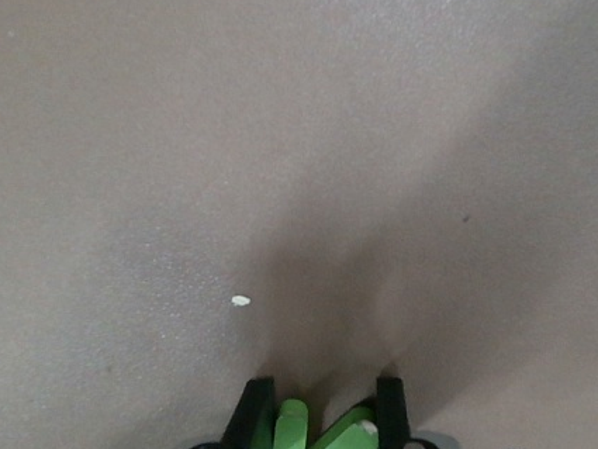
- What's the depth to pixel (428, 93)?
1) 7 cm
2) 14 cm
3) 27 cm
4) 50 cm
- 2
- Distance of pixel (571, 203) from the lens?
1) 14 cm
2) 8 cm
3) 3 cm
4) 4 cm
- 1
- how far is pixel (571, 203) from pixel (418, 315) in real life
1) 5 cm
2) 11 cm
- 1
